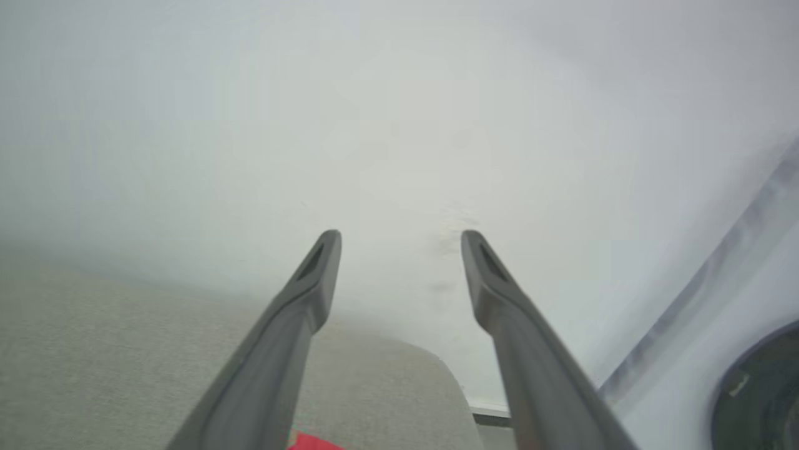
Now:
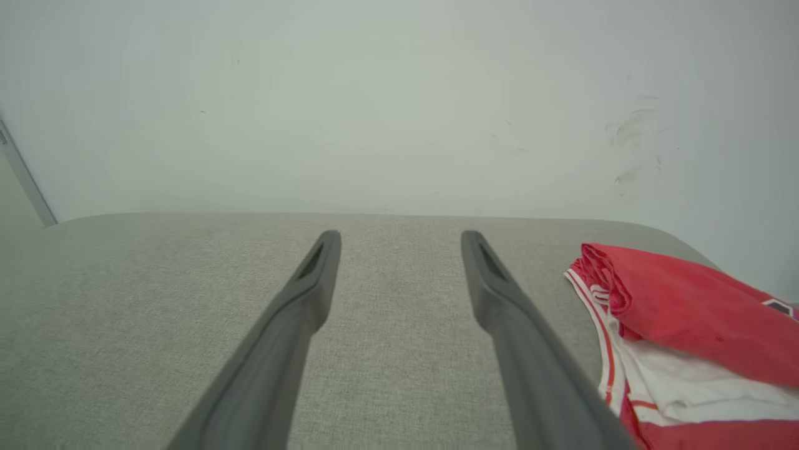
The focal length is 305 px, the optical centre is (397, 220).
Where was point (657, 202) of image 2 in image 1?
[466, 321]
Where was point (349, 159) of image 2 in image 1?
[128, 192]
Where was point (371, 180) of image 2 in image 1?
[156, 227]
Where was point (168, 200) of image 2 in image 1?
out of view
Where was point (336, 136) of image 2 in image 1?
[114, 160]
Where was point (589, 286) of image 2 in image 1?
out of view
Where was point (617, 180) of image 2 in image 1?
[433, 293]
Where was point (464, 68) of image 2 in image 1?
[295, 135]
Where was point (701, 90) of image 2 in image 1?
[520, 232]
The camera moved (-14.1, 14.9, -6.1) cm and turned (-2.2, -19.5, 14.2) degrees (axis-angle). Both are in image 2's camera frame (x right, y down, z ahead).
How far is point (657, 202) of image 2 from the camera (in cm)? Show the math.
In image 1: (466, 321)
Lens distortion: small
Without the rotation = (466, 321) rotated by (2.2, 19.5, -14.2) degrees = (613, 287)
Shift in y = 287 − 202 = 85 px
Pixels from centre = 287 − 220 = 67 px
Depth = (focal length × move down − pixels from centre × move ahead) ÷ shift = (305 × 14.9 − 67 × (-6.1)) ÷ 85 = (4544.5 − (-408.7)) ÷ 85 = 4953.2 ÷ 85 = 58.3 cm
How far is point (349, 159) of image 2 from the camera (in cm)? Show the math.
In image 1: (128, 192)
Lens distortion: too large to triangulate
Depth ≈ 63.5 cm
